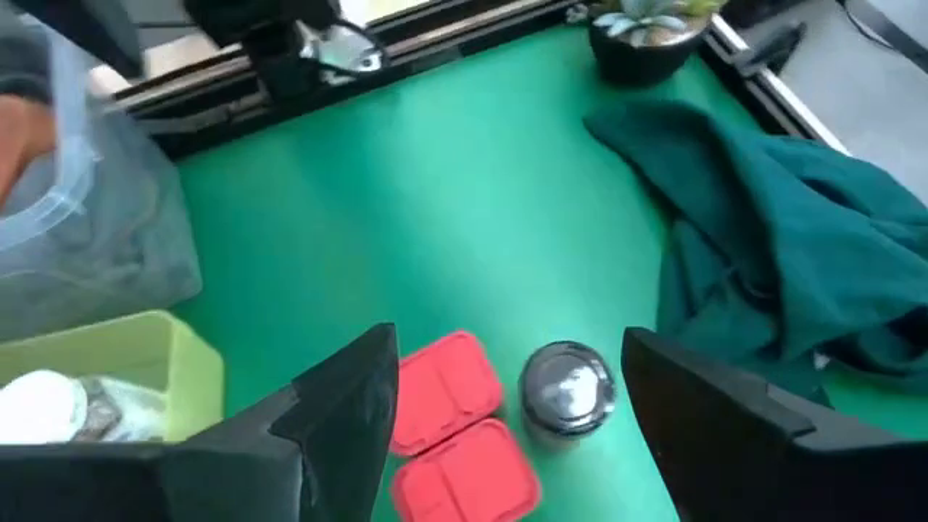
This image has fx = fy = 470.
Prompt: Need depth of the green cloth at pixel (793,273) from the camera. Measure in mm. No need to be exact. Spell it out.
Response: Two hundred seventy-two millimetres.

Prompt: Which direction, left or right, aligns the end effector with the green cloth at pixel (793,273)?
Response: Right.

